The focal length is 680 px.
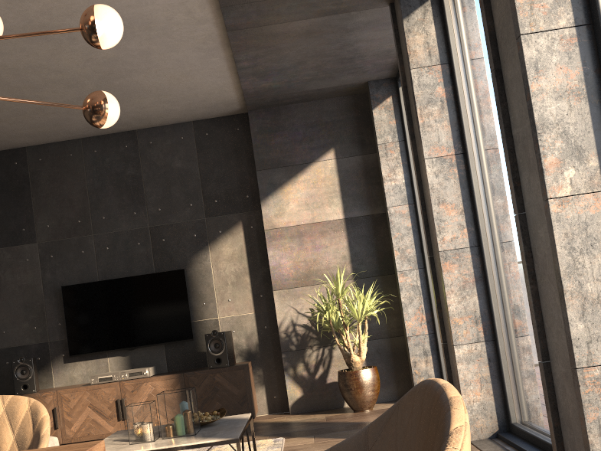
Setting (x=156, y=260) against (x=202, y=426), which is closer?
(x=202, y=426)

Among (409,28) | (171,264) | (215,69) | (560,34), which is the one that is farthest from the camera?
(171,264)

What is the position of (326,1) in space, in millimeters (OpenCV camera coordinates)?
(171, -1514, 4734)

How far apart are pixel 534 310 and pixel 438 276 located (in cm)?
187

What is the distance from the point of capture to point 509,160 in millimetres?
2814

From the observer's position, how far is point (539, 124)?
8.18 ft

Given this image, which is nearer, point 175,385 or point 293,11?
point 293,11

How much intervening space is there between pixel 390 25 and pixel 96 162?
3337 mm

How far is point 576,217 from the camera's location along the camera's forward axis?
8.03 feet

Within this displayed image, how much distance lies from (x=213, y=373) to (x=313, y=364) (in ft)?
3.22

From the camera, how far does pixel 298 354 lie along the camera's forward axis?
6.47 meters

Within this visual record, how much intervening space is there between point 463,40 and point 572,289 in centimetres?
233

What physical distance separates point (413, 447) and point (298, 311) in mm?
5915

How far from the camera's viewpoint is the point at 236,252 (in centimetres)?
680

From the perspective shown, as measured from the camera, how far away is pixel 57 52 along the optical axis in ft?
16.2

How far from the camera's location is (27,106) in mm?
5883

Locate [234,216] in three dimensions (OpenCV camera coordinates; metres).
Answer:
(-0.67, -0.09, 6.85)

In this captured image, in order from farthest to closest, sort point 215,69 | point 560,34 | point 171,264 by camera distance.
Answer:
point 171,264 > point 215,69 > point 560,34

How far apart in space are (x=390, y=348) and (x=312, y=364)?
2.49 ft

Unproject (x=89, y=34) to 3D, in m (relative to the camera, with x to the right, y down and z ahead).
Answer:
(-0.92, -0.83, 2.98)

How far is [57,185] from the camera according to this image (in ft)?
22.6

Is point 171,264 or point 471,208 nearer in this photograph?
point 471,208

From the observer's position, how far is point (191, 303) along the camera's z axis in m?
6.73
